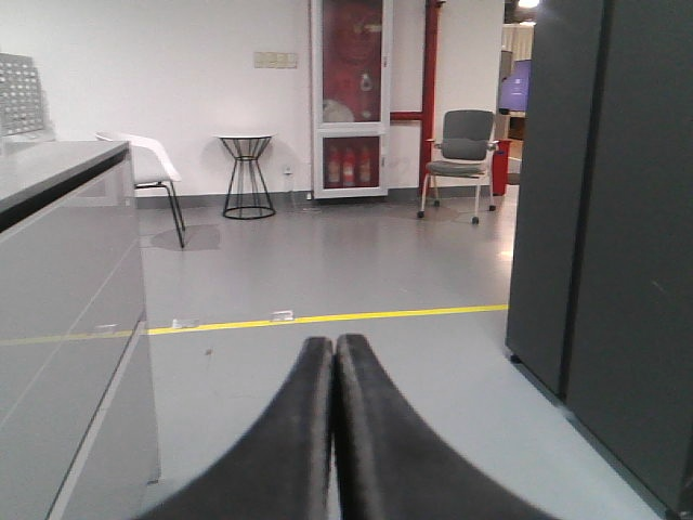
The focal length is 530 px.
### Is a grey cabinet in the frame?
yes

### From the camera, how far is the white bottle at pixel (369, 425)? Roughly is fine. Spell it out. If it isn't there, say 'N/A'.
N/A

